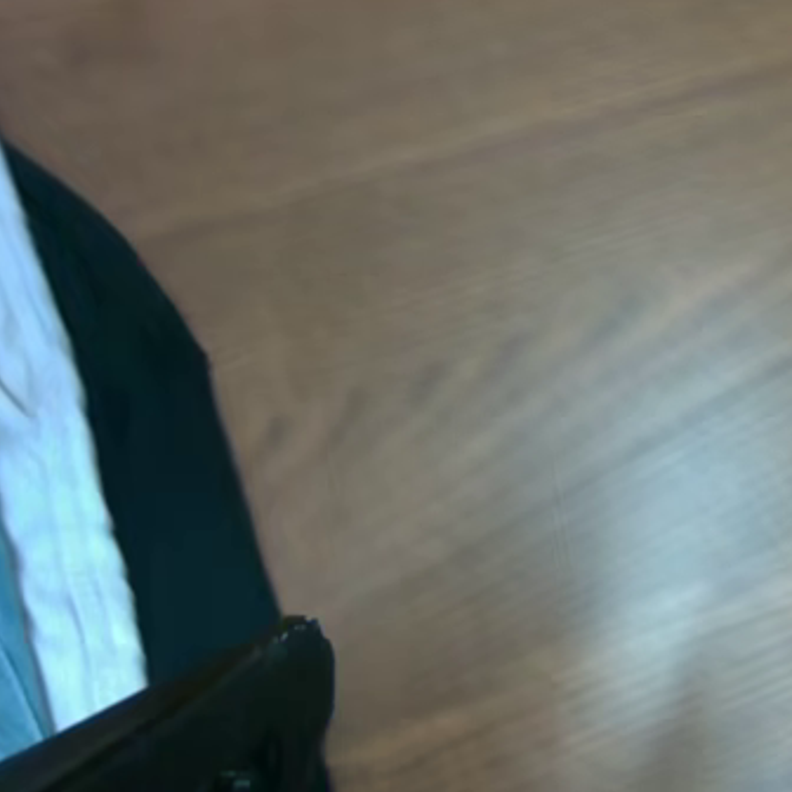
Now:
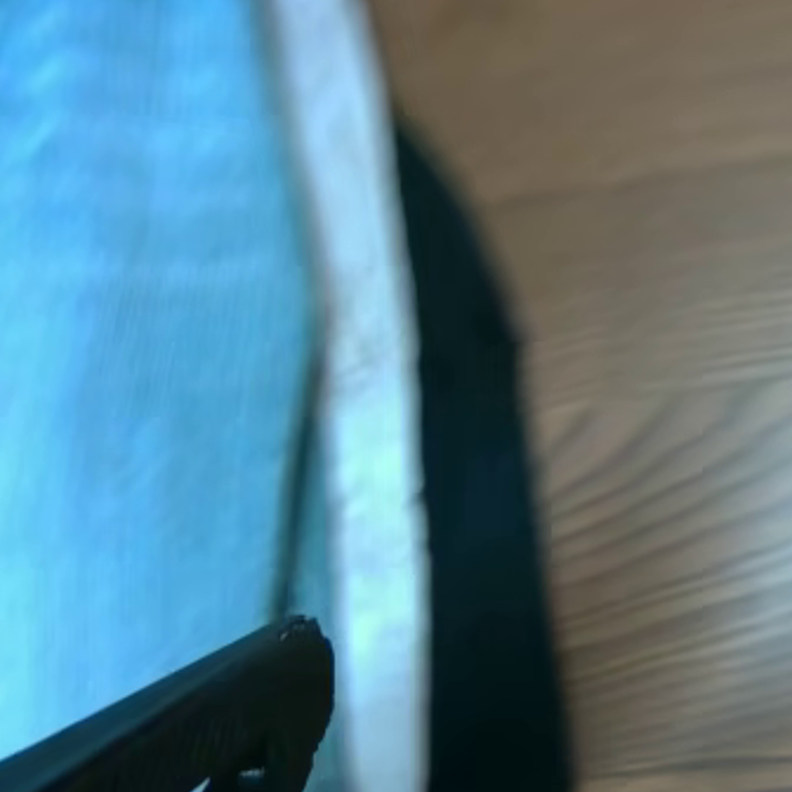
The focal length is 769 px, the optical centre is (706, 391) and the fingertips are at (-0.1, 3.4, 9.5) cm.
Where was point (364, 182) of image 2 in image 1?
out of view
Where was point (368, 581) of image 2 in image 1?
[66, 618]
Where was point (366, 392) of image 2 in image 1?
[26, 437]
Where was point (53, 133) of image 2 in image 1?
out of view
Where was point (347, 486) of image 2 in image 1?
[18, 531]
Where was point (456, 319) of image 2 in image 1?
[120, 353]
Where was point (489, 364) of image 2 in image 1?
[180, 389]
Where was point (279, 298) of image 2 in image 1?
out of view
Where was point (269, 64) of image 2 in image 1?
out of view
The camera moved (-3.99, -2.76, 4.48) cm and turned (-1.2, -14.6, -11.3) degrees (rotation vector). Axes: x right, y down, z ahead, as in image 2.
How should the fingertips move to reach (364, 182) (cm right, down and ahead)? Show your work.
Same point in image 1: out of view, so can't triangulate
Estimated depth ≈ 27.9 cm
Right of the camera = (x - centre x) · depth / focal length = (364 - 706) · 27.9 / 769 = -12.4 cm
Down from the camera = (y - centre y) · depth / focal length = (182 - 391) · 27.9 / 769 = -7.6 cm
Offset = (right, down, depth) - fingertips = (-12.4, -7.6, 27.9) - (-0.1, 3.4, 9.5) = (-12.3, -11.0, 18.4) cm
Between the fingers? no
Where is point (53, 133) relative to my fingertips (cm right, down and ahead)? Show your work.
Same point in image 1: out of view, so can't triangulate
Estimated depth ≈ 23.0 cm
Right of the camera ≈ -19.8 cm
Down from the camera ≈ -7.8 cm
Offset = (right, down, depth) - fingertips = (-19.8, -7.8, 23.0) - (-0.1, 3.4, 9.5) = (-19.7, -11.2, 13.5) cm
Between the fingers? no
